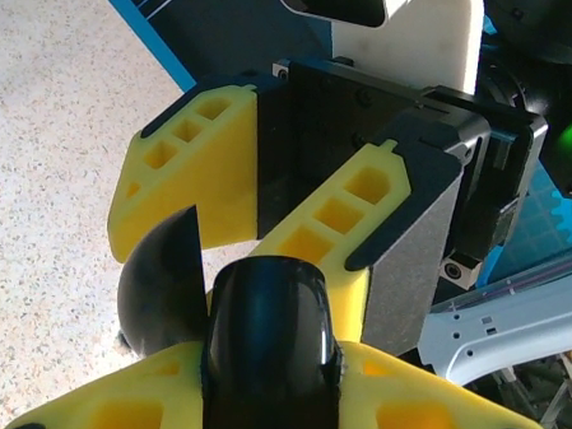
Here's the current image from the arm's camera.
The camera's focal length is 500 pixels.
- what depth is point (275, 177) at
- 18.1 centimetres
- camera to point (277, 316) distance pls
- 7.4 centimetres
- Quick one: point (129, 399) nearer the lens than point (263, 24)? Answer yes or no.
- yes
